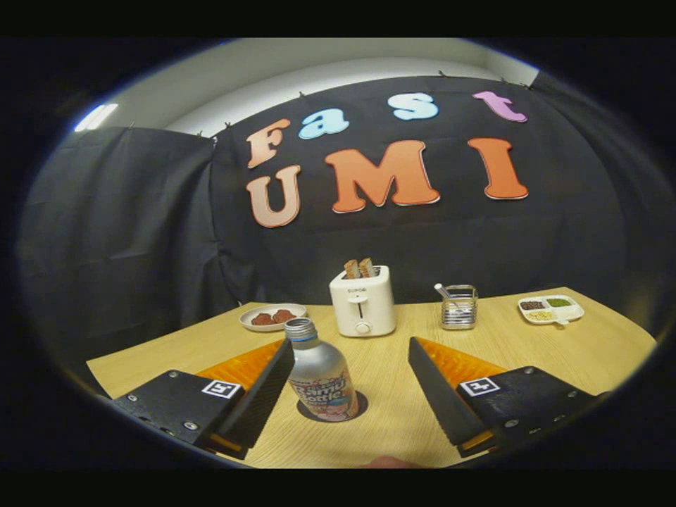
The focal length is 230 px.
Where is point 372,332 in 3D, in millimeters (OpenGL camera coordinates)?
(74, -198, -473)

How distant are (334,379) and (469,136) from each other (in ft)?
2.844

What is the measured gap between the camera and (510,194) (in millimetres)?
584

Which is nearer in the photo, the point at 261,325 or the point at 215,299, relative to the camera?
the point at 261,325

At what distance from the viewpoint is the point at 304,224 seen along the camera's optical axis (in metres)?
0.897

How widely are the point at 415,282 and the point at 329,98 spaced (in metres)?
0.929

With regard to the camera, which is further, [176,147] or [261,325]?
[176,147]

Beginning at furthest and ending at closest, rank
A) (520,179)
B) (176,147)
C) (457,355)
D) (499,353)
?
(176,147)
(520,179)
(499,353)
(457,355)

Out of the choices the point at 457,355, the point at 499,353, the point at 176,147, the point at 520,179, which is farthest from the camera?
the point at 176,147

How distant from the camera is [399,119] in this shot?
684mm

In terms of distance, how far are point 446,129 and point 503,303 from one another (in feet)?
2.215

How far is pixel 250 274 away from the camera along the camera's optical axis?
1055 mm

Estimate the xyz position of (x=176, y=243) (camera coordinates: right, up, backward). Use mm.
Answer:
(-722, 57, -847)

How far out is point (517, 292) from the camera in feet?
1.989

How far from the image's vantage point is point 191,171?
0.942m

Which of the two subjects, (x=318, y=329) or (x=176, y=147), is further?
(x=176, y=147)

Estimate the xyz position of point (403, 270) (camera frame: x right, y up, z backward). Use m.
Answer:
(0.225, -0.066, -0.762)

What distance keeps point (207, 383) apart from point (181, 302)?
992mm

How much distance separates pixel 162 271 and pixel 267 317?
54.8 centimetres

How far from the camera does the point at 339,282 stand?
500 millimetres

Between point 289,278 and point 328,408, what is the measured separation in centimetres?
79.5

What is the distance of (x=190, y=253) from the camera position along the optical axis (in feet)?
2.970

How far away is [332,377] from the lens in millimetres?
197
